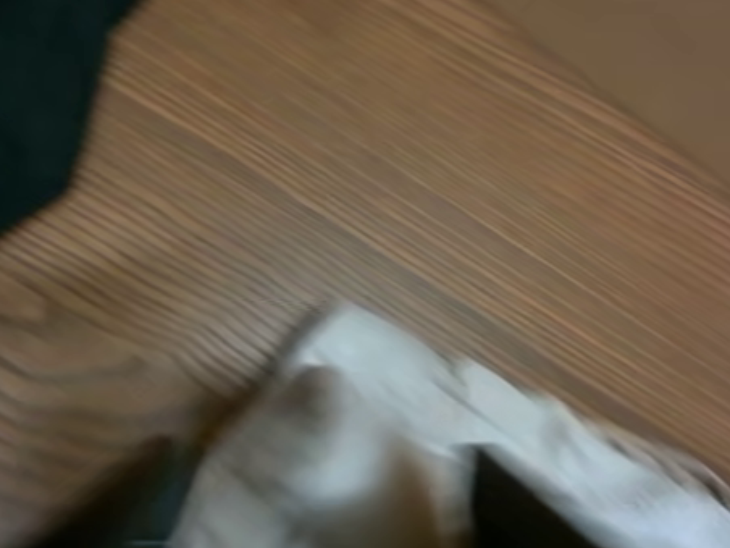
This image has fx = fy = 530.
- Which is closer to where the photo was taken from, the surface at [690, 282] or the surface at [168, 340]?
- The surface at [168, 340]
